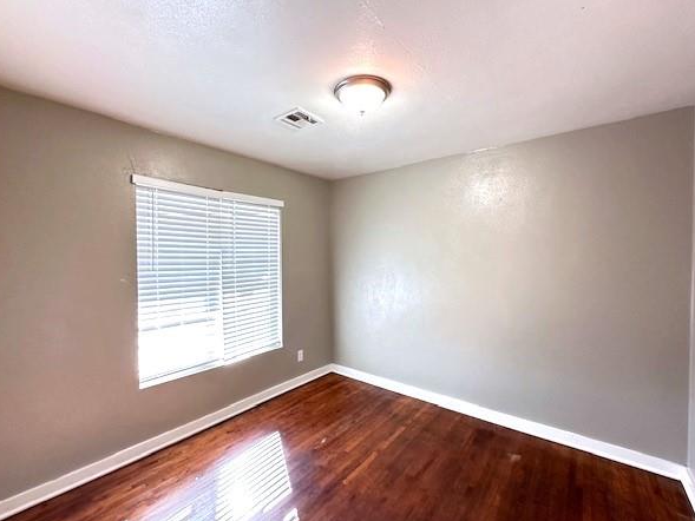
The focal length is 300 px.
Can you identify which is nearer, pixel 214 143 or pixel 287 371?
pixel 214 143

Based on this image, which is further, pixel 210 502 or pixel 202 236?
pixel 202 236

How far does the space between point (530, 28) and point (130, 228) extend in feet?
8.56

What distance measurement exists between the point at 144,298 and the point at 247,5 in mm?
2013

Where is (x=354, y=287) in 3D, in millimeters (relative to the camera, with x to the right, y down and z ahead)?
(86, 326, 3733)

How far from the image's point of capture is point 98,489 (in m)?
1.90

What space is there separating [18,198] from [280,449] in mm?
2337

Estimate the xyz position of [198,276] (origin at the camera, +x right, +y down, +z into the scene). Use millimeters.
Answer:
(-1270, 136, 2590)

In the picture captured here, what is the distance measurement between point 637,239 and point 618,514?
1695 mm

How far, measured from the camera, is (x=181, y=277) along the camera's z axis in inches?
97.2

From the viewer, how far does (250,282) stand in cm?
304

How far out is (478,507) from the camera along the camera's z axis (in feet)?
5.78

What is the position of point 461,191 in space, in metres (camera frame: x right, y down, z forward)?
(1.08, -0.65, 2.87)

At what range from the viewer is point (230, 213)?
9.31 ft

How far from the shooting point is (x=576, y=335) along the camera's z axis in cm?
233

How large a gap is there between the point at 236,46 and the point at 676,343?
10.3 ft

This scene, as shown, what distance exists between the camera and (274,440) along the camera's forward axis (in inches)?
95.3

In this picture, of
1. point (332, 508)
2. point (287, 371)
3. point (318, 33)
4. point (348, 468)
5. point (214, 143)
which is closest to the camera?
point (318, 33)

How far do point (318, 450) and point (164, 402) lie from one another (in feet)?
4.11

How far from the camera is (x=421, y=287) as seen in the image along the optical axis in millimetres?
3169

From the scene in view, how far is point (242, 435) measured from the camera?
8.18ft

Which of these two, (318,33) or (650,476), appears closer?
(318,33)

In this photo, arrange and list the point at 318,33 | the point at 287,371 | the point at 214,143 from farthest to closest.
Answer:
the point at 287,371 → the point at 214,143 → the point at 318,33
